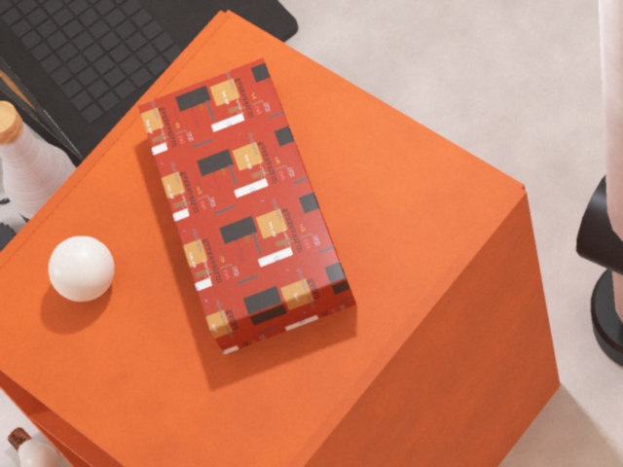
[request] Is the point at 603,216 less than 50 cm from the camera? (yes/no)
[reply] No
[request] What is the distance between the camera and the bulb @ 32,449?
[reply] Roughly 140 cm.
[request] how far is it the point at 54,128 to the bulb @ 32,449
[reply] I get 30 cm.
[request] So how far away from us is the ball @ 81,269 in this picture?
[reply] Close to 108 cm.
